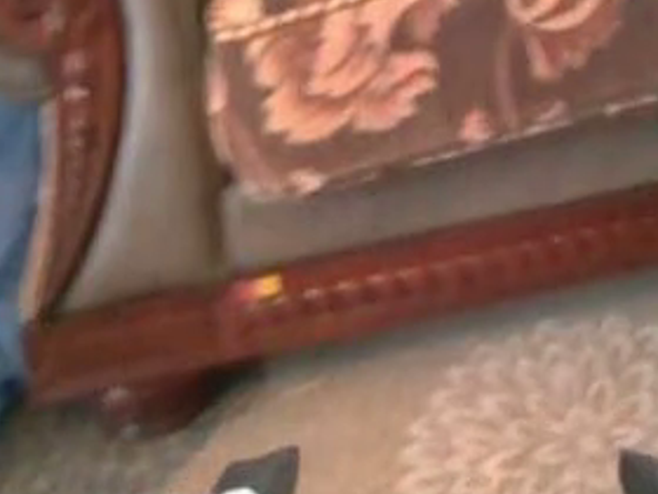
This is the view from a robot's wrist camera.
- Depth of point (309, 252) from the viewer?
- 97.8 cm
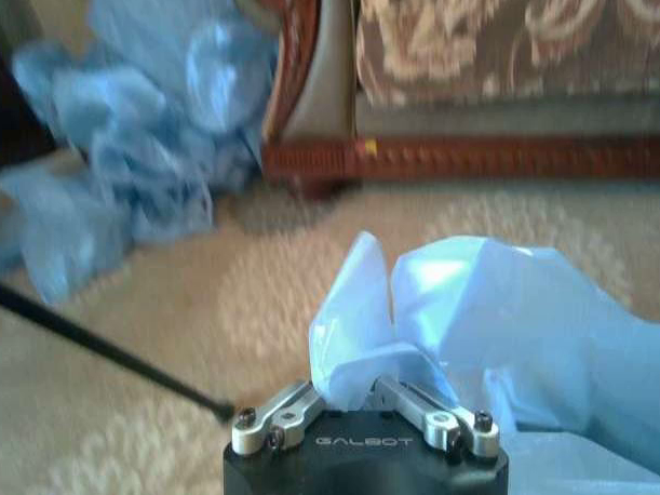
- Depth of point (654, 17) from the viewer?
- 64.0 cm
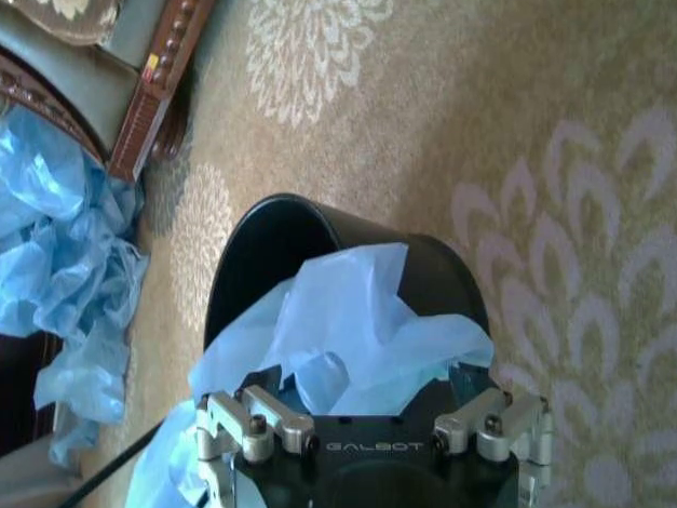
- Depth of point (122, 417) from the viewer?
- 119.5 cm
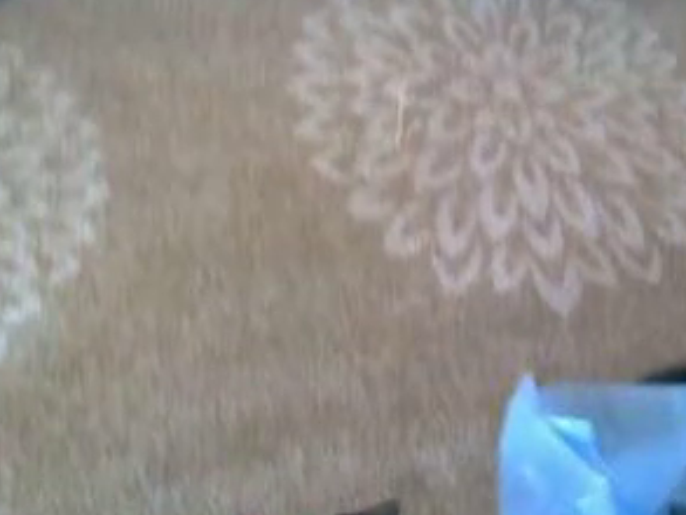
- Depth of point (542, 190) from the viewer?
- 72.4 cm
